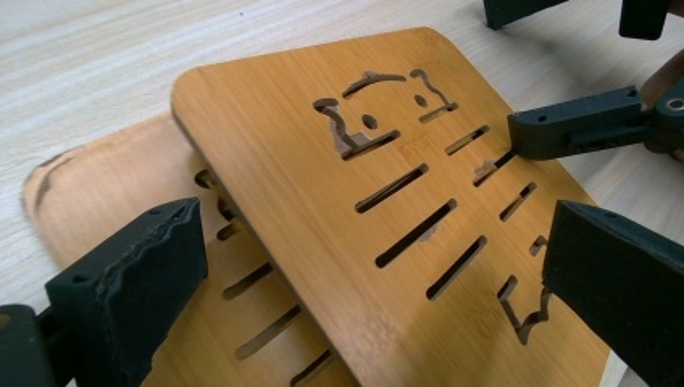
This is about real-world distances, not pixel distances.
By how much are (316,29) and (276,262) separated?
119mm

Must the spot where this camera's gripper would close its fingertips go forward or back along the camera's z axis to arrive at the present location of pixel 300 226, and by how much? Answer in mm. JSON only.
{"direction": "back", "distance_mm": 26}

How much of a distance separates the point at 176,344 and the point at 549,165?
0.510 ft

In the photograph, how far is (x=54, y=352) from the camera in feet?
0.16

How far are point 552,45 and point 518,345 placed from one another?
185 millimetres

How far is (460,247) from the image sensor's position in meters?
0.11

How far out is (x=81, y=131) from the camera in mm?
111

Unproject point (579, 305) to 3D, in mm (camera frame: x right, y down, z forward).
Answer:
(53, 25, 77)

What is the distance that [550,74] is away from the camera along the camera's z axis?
0.19 metres

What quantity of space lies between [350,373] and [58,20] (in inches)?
6.02

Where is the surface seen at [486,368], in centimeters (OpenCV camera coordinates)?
(3.8, 4.6, 9.2)

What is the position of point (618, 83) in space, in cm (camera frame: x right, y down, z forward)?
(16.8, -6.7, 21.1)

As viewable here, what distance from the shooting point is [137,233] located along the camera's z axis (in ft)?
0.21

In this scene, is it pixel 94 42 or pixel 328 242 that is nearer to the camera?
pixel 328 242

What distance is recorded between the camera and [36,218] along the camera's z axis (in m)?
0.09

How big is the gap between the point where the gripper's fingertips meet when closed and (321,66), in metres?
0.06

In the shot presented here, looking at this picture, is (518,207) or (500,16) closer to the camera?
(518,207)

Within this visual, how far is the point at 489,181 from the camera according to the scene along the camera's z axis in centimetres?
13.1

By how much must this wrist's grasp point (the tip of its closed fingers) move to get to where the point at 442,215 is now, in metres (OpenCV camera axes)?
(0.023, 0.000, 0.001)

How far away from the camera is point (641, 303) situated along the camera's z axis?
0.06 metres

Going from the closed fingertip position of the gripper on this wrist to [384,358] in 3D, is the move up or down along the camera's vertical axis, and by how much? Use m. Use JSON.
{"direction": "down", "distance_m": 0.031}

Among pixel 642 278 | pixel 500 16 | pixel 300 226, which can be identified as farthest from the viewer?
pixel 500 16

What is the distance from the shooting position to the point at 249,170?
0.293 feet

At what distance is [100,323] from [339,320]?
1.83 inches

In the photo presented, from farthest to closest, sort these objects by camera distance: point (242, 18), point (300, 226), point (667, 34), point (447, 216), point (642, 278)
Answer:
point (667, 34) > point (242, 18) > point (447, 216) > point (300, 226) > point (642, 278)

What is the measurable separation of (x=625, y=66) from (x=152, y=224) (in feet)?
0.91

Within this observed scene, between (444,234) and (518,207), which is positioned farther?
(518,207)
